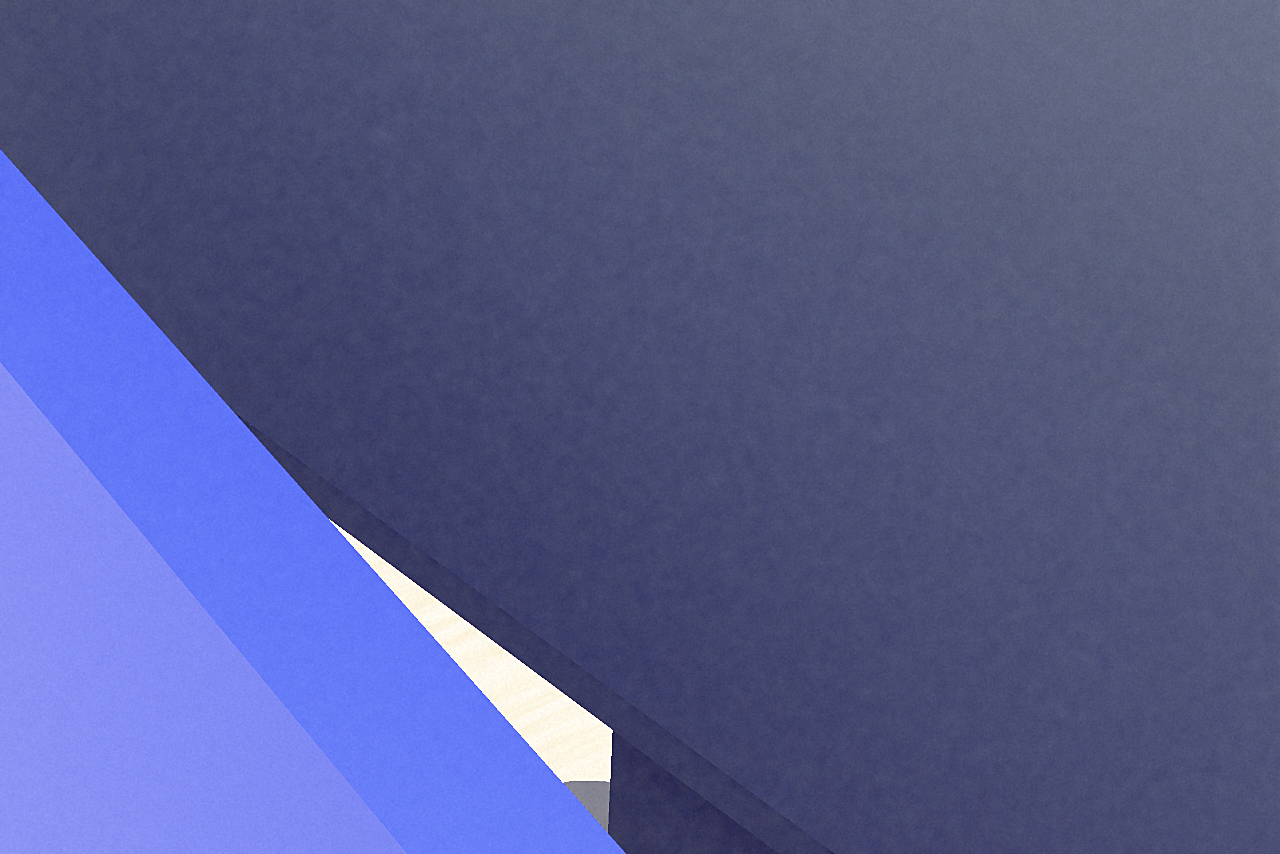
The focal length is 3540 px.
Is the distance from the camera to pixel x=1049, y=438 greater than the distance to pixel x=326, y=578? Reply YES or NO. YES
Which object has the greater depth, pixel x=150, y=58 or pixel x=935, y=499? pixel x=150, y=58
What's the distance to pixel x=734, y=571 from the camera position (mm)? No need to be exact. 621 mm
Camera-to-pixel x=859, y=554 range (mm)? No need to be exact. 592 mm
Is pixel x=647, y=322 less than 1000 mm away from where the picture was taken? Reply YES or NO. YES
